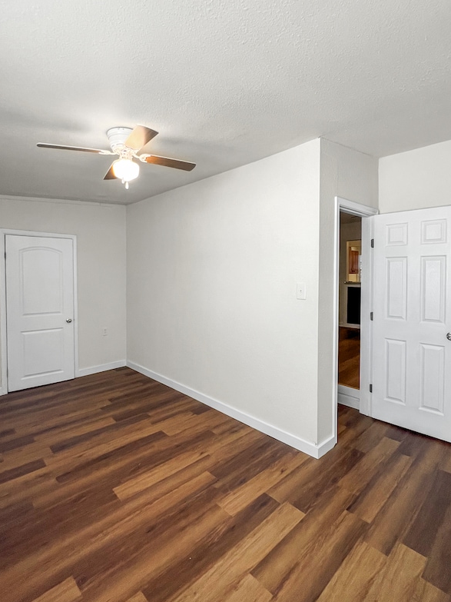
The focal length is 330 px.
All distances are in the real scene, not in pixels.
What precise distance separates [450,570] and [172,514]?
5.11 feet

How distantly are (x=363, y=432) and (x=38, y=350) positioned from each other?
4.20m

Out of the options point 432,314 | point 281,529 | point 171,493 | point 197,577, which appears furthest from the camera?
point 432,314

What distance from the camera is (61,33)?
1467 millimetres

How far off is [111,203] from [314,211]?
3.52m

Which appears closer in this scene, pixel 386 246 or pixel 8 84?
pixel 8 84

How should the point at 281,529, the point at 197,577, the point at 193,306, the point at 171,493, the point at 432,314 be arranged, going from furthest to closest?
the point at 193,306 → the point at 432,314 → the point at 171,493 → the point at 281,529 → the point at 197,577

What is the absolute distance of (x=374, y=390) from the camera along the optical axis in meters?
3.34

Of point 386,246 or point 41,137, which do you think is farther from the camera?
point 386,246

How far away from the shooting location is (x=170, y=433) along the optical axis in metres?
3.19

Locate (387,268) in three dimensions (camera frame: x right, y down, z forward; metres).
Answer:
(1.56, -0.31, 3.21)

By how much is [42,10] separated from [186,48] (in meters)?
0.57

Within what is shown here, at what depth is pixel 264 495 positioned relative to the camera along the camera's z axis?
89.2 inches

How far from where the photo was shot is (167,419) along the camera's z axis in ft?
11.5

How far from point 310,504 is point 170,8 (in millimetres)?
2721

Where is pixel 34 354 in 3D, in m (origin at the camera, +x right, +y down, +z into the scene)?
(-2.62, 0.74, 4.58)

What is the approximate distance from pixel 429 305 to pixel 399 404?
98 centimetres

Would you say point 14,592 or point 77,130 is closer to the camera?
point 14,592

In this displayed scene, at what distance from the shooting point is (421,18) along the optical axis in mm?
1408

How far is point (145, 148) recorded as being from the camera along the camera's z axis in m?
2.83

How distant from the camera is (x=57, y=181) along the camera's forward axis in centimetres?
371

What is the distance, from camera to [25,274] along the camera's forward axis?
4.50m

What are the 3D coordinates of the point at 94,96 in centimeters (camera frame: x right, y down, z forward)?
(-75, -117, 197)
